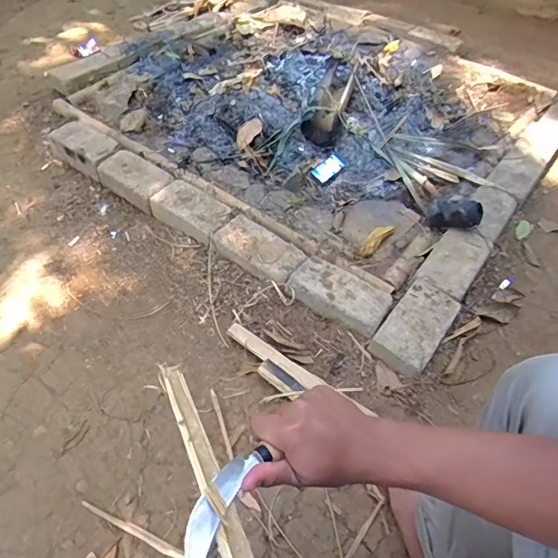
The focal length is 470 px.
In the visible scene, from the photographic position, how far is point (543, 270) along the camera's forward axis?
116.3 cm

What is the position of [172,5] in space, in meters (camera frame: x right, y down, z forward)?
(-0.512, -1.318, 2.157)

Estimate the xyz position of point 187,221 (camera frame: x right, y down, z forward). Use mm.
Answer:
(-222, -140, 1115)

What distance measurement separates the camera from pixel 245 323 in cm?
100.7

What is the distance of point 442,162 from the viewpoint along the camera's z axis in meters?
1.363

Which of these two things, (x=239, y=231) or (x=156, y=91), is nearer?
(x=239, y=231)

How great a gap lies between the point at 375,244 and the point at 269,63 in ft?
3.117

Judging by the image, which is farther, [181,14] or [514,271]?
[181,14]

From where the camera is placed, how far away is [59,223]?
1205 mm

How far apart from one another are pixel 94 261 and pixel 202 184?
0.342 metres

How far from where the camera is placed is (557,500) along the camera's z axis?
0.369 meters

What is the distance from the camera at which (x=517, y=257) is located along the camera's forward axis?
1.183 metres

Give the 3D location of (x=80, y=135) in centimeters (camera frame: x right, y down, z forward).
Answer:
(-58.0, -42.0, 131.9)

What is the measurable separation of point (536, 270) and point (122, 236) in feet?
3.361

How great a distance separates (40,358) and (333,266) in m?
0.650

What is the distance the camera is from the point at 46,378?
0.939 m

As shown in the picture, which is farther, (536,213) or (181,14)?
(181,14)

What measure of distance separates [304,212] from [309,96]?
1.731ft

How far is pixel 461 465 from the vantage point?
0.402 meters

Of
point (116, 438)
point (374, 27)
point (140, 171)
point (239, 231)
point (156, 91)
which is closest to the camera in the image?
point (116, 438)

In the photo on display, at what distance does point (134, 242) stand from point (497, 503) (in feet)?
3.208

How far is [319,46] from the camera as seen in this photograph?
1.915 m

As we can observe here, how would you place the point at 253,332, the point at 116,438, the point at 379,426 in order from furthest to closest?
the point at 253,332, the point at 116,438, the point at 379,426
